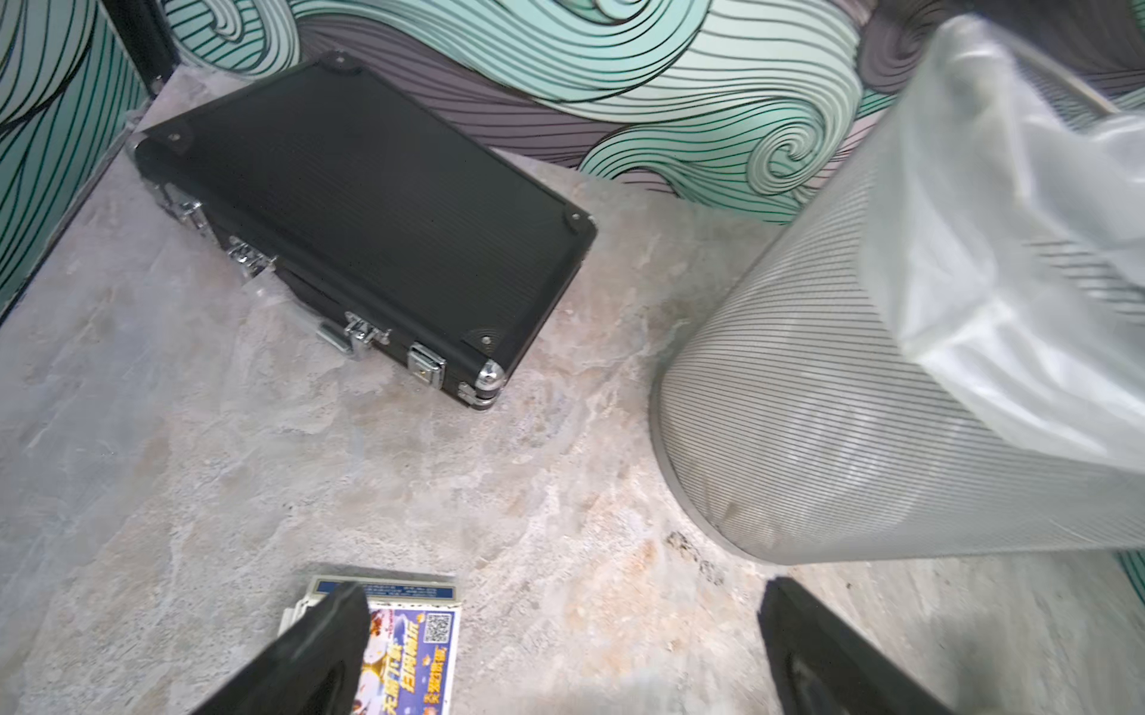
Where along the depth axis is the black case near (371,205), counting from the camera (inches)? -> Approximately 12.1 in.
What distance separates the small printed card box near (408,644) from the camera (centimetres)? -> Approximately 23.8 cm.
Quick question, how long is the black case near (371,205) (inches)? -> Approximately 11.7 in.
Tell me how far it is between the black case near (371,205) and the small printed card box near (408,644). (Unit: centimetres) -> Approximately 28.5 cm.
